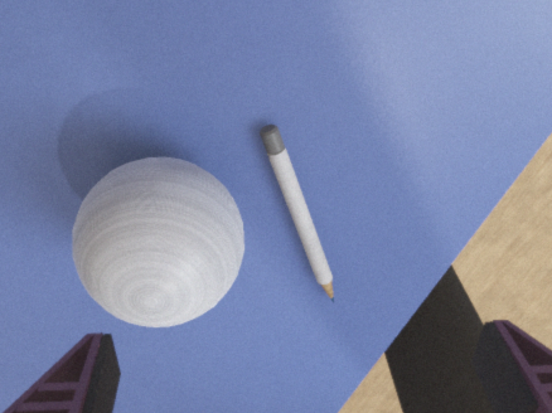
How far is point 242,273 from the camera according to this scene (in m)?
0.263

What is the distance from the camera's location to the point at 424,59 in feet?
0.667

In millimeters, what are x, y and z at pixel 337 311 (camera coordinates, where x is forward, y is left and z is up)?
(284, -33, -58)

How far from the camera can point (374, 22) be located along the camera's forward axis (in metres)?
0.193

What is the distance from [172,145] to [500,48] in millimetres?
138

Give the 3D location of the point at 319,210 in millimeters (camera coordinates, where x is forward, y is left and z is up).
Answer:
(243, -20, -2)

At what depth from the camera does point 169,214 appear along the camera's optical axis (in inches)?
6.83

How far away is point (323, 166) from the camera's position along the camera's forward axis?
229 mm

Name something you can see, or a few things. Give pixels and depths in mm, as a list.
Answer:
- ball (158, 242): 171 mm
- pen (296, 205): 230 mm

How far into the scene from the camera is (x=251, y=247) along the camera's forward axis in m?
0.253

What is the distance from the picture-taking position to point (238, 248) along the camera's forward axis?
0.193 meters

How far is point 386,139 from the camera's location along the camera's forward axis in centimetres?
22.3

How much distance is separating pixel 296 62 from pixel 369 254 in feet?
0.358
